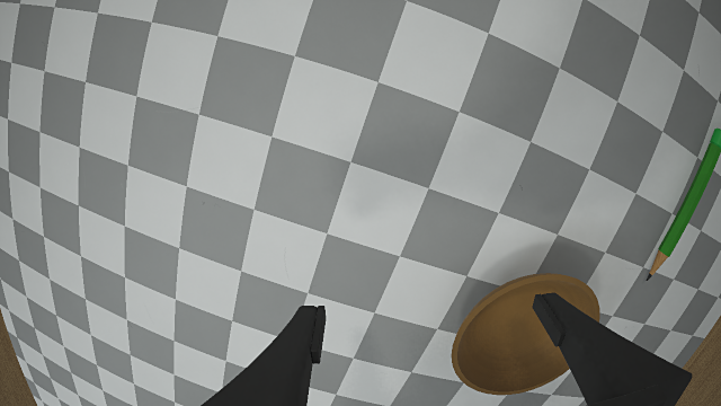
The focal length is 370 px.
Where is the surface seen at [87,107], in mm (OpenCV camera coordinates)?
(-141, -49, 153)

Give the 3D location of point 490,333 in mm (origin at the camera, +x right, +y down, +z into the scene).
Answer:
(71, 71, 186)

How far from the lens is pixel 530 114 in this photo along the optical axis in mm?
148

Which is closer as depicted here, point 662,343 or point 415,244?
point 415,244

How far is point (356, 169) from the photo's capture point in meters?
0.160

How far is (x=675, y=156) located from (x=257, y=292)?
237mm

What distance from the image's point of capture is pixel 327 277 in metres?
0.181

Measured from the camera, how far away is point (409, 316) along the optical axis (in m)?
0.188

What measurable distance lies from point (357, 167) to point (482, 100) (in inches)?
2.39

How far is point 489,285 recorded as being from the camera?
179 millimetres

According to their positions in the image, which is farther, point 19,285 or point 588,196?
point 19,285

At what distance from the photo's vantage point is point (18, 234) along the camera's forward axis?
0.605 ft

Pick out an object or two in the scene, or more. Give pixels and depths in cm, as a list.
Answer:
- pencil (690,202): 15.1 cm
- bowl (515,336): 18.7 cm

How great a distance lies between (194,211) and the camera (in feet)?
0.561

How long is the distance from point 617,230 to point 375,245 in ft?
0.427

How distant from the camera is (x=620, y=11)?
0.127 meters

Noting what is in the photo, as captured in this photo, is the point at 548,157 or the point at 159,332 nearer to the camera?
the point at 548,157

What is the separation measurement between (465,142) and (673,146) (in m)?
0.120
